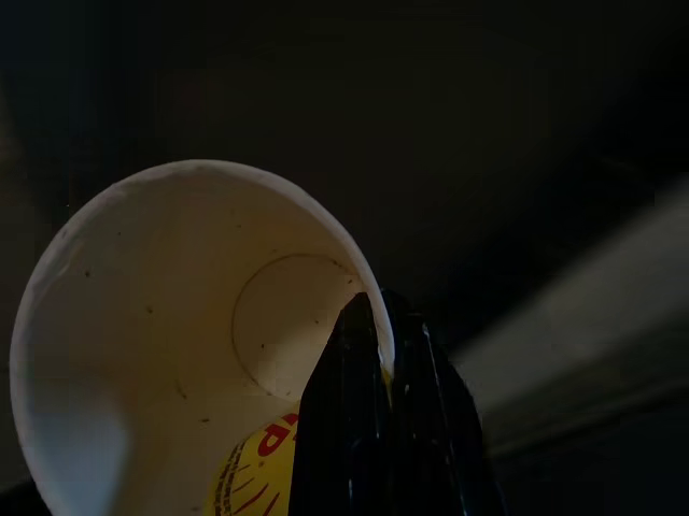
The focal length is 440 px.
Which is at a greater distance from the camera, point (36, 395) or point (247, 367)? Point (247, 367) lies farther out.
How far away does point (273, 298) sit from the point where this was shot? It's roughly 155 millimeters from the lens.
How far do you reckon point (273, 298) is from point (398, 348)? Around 83 millimeters.
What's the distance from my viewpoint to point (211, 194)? I'd say 89 millimeters.
